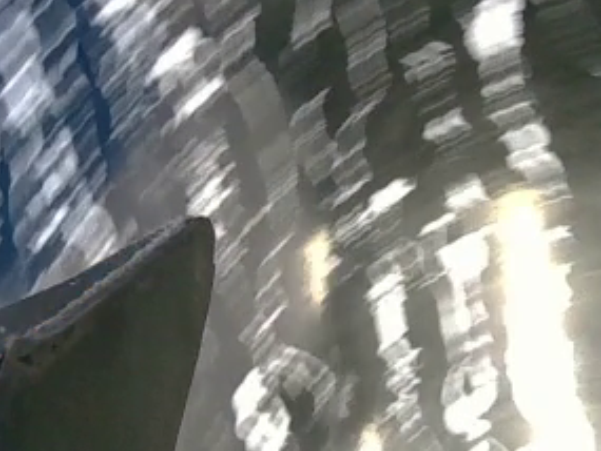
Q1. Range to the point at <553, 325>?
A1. 36.9 cm

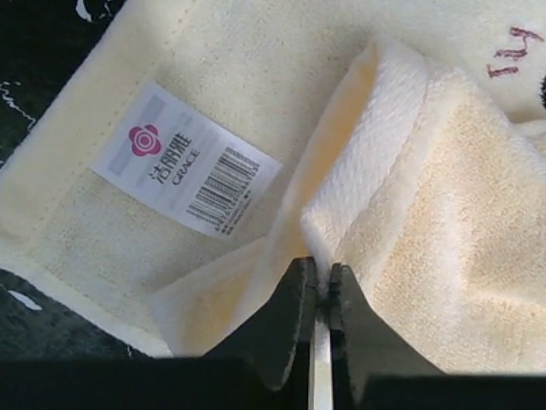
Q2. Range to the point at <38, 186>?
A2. 15.5 cm

